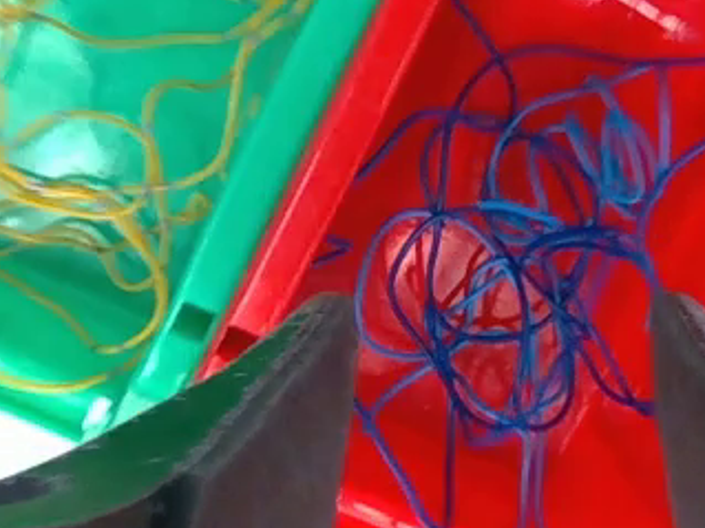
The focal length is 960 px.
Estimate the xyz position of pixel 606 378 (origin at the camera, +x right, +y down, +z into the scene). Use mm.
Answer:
(71, 32, 261)

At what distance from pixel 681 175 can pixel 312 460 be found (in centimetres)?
16.9

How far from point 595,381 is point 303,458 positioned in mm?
159

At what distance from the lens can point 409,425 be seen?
0.893 ft

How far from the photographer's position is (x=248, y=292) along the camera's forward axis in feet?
0.630

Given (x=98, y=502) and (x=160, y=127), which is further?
(x=160, y=127)

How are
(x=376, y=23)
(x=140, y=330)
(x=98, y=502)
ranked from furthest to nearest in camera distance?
(x=140, y=330)
(x=376, y=23)
(x=98, y=502)

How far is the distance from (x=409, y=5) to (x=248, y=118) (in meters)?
0.086

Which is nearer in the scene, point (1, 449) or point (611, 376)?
point (611, 376)

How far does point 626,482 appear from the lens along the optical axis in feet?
0.792

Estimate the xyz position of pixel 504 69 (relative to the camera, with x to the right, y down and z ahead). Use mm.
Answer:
(41, -52, 252)

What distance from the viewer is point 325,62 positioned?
18.3 centimetres

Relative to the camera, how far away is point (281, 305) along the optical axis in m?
0.192

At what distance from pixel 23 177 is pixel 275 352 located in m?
0.163

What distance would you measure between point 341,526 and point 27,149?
12.5 cm

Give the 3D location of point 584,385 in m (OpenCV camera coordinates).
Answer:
(0.067, 0.035, 0.268)

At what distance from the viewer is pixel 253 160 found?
0.187 meters

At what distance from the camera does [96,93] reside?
0.841ft

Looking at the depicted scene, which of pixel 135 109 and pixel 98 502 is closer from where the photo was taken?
pixel 98 502

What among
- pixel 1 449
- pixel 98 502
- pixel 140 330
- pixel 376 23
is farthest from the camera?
pixel 1 449

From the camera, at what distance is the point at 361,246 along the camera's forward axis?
0.867 ft

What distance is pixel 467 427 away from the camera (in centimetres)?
26.9

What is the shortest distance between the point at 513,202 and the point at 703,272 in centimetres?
5.5
